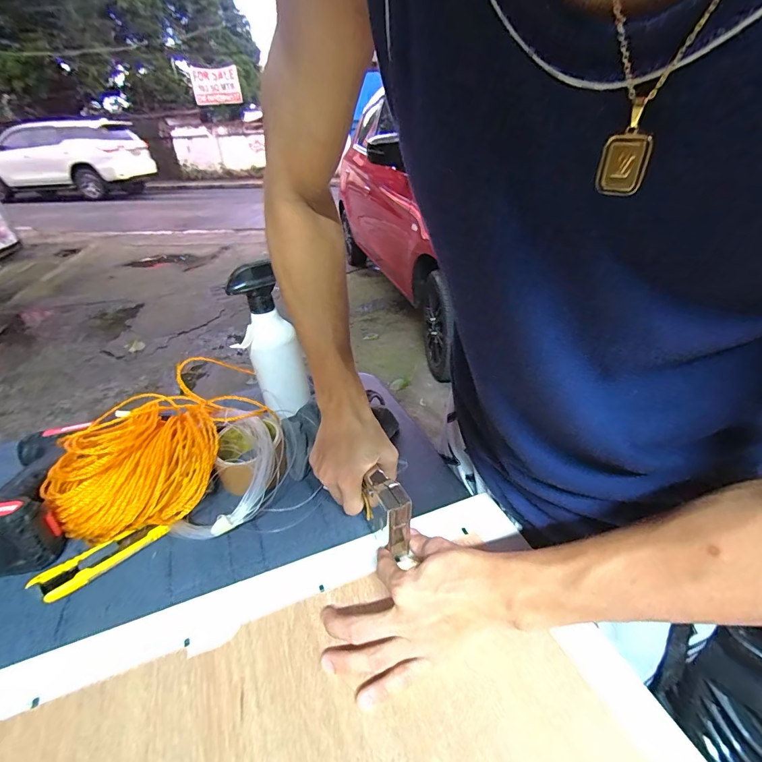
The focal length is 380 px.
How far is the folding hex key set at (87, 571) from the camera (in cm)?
38.9
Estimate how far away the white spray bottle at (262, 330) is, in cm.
50.9
